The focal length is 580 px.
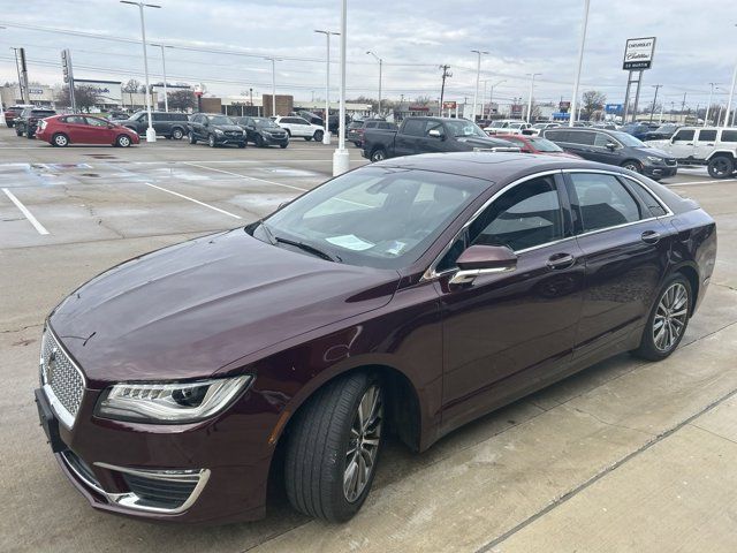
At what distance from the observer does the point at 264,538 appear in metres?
2.56

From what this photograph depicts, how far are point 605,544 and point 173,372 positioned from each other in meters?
2.00

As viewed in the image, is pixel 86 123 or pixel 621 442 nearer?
pixel 621 442

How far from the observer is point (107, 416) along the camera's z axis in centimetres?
219

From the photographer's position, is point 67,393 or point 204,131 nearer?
point 67,393

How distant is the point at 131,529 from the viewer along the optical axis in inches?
102

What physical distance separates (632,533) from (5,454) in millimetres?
3182

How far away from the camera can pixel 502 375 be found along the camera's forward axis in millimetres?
3273

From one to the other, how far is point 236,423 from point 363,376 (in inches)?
23.9

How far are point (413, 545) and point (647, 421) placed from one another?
1976 millimetres

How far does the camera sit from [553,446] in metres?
3.38

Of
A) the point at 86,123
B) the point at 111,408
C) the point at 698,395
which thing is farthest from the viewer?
the point at 86,123

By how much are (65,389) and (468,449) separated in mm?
2101

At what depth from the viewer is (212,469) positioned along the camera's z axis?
2203 mm

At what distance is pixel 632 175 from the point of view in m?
4.43

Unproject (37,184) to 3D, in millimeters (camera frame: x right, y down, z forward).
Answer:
(-7862, -2174, 13867)

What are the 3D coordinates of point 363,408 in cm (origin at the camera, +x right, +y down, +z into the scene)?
(-2, 59, 262)

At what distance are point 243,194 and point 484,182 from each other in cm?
1089

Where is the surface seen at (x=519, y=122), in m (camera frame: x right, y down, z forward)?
(11.83, -12.01, 45.62)

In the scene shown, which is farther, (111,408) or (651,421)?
(651,421)

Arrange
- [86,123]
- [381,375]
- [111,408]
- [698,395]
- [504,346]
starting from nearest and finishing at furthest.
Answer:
[111,408]
[381,375]
[504,346]
[698,395]
[86,123]

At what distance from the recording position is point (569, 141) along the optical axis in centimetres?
2028

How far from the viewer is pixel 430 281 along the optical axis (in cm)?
285
